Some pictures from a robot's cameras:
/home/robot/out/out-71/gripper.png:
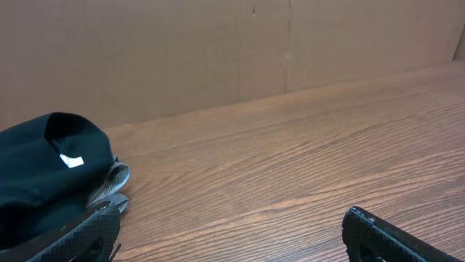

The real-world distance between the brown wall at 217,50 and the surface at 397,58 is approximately 60.5 centimetres.
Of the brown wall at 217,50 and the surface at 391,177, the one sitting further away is the brown wall at 217,50.
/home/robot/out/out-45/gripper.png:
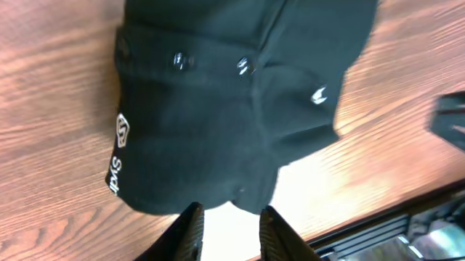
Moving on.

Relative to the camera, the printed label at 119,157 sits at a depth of 16.7 centimetres.
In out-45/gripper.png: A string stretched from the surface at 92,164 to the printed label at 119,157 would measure 8.4 centimetres.
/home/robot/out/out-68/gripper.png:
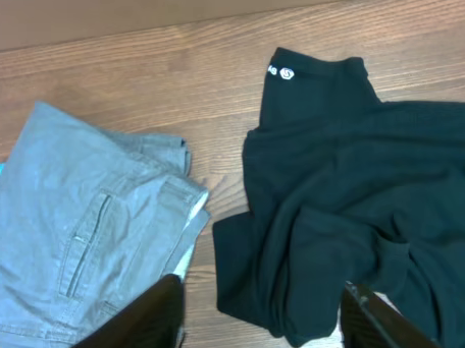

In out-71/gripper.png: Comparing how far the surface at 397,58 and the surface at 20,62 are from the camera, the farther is the surface at 397,58.
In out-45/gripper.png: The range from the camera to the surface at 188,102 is 15.6 centimetres.
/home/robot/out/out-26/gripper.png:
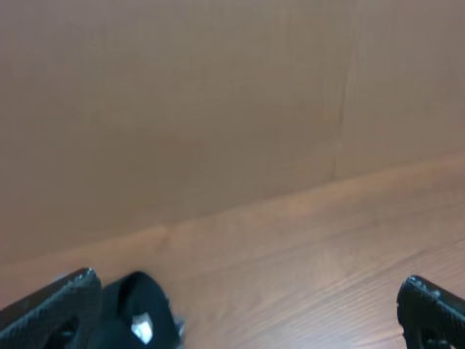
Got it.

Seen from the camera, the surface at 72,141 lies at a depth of 57.9 centimetres.
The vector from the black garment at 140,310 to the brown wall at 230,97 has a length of 39.1 centimetres.
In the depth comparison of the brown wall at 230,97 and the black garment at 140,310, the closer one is the black garment.
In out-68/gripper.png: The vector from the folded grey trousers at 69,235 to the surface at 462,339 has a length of 51.4 centimetres.
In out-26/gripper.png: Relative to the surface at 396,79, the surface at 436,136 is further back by 13.2 centimetres.
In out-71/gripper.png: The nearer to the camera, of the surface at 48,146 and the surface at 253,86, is the surface at 48,146.
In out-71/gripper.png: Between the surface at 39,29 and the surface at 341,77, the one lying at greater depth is the surface at 341,77.
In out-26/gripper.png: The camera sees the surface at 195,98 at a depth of 58.0 centimetres.
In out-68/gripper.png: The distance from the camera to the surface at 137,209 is 40.5 centimetres.
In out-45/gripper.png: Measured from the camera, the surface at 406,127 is 30.8 centimetres away.
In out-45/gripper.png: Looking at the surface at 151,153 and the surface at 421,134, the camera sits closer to the surface at 151,153.
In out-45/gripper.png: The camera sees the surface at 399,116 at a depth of 29.5 centimetres.
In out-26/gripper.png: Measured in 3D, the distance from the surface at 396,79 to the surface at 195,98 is 43.2 centimetres.
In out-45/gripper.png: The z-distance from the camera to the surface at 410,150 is 33.2 centimetres.
